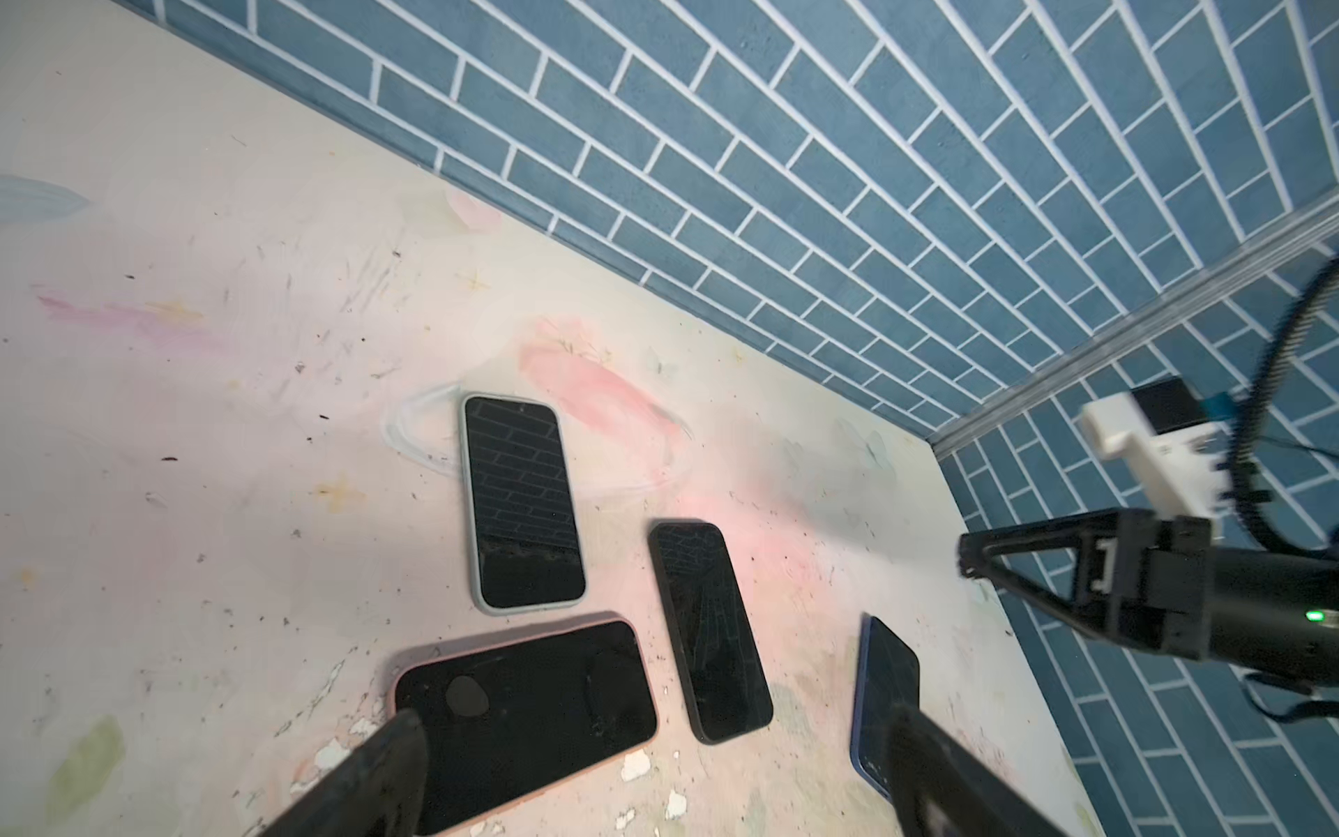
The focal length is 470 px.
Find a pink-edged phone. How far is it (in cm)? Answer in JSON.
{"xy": [525, 713], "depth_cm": 25.7}
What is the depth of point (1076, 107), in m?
0.47
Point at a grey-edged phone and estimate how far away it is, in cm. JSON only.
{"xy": [524, 511], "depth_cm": 31.6}
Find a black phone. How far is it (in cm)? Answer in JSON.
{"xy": [706, 630], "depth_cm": 35.5}
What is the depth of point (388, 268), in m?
0.37
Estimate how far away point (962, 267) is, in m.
0.60
